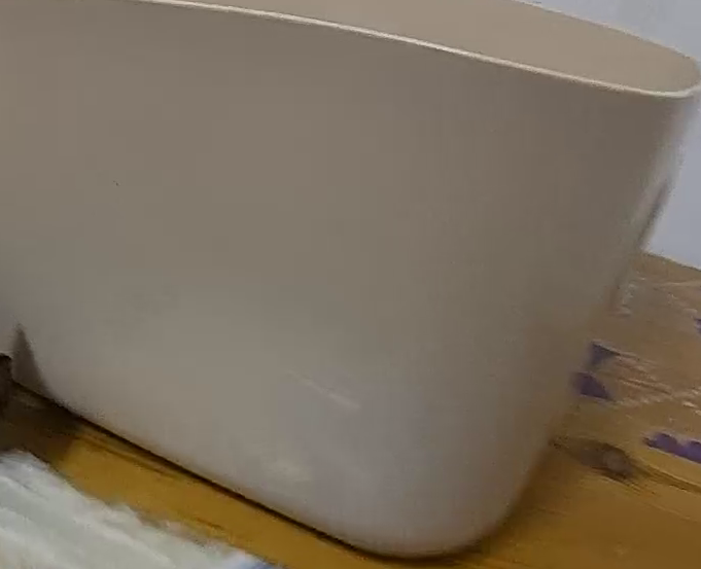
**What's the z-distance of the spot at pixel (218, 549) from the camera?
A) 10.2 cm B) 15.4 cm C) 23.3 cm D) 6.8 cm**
B

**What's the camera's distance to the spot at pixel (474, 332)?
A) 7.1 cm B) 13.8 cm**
B

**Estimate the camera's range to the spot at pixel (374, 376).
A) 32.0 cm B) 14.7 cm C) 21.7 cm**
B

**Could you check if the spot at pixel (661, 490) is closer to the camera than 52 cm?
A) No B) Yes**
B

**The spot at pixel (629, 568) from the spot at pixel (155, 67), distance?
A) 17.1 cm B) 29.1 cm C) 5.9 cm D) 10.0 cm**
A

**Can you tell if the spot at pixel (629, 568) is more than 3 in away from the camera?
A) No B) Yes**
B

